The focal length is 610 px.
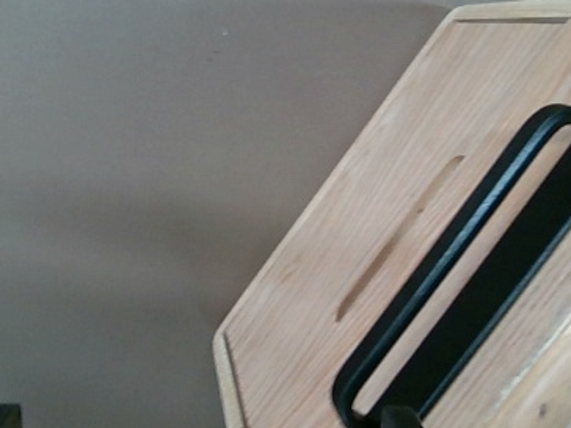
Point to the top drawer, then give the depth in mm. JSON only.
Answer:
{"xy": [488, 278], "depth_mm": 265}

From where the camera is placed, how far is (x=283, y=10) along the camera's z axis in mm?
457

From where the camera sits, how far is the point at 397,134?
0.44 meters

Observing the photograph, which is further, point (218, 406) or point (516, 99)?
point (218, 406)

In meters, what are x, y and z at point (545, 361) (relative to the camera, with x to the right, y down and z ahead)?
(0.095, 0.054, 0.233)

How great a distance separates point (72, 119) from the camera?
0.45 metres

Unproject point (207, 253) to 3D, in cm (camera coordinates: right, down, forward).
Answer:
(-6.5, 3.2, 50.2)

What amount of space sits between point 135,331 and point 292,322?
165 millimetres

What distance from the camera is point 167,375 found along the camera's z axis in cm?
52.8

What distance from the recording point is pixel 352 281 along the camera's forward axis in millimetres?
374

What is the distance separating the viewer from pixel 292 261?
1.538ft

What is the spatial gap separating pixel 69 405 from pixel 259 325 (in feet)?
0.64

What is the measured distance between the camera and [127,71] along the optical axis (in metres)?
0.44

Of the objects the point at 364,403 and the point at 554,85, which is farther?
the point at 554,85

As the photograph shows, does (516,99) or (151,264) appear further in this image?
(151,264)

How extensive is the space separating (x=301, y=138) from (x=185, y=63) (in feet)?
0.36

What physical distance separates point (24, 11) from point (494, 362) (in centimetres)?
37.5

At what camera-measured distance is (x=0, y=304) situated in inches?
18.66
